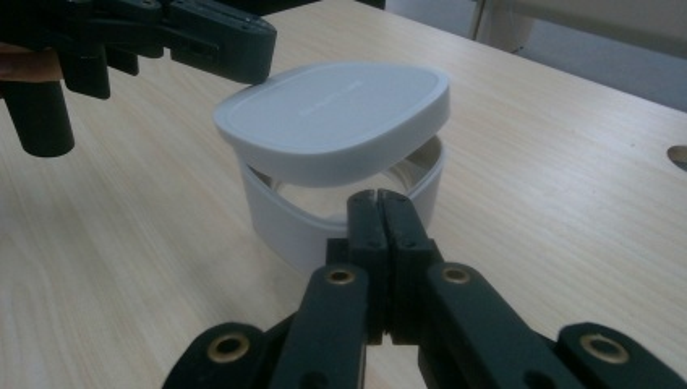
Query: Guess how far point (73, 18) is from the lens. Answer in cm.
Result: That's 11.8 cm.
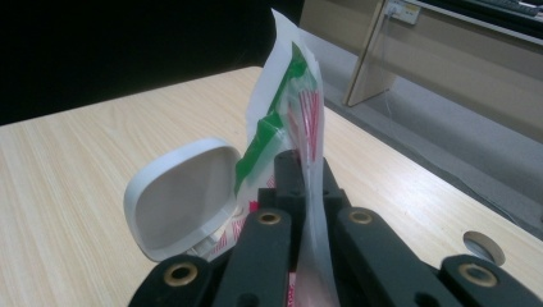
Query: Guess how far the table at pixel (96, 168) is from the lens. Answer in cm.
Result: That's 36.1 cm.
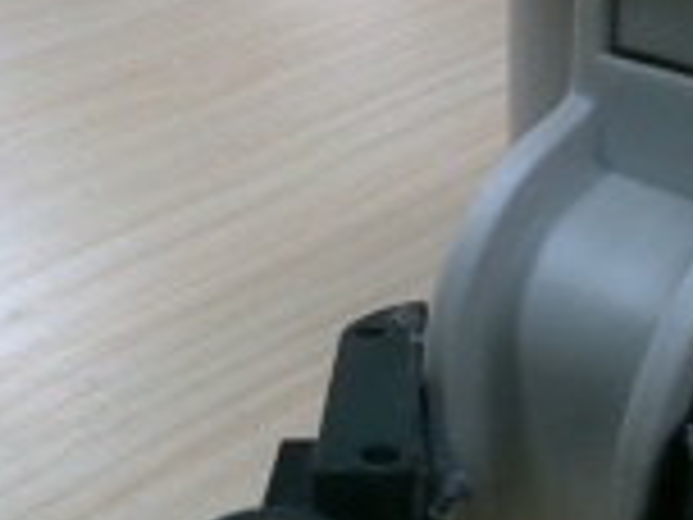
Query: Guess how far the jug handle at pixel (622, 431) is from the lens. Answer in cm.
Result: That's 7.4 cm.
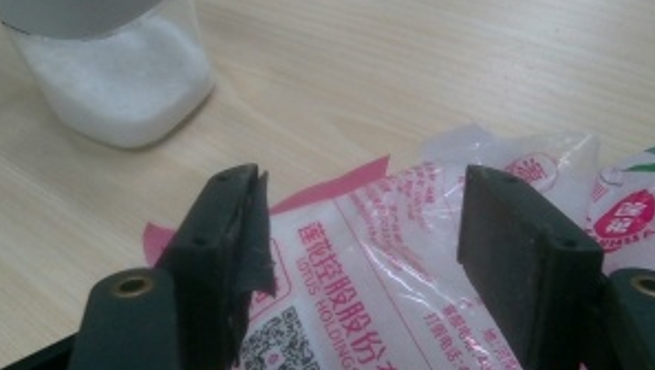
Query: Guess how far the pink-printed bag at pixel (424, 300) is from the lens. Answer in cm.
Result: That's 12.6 cm.
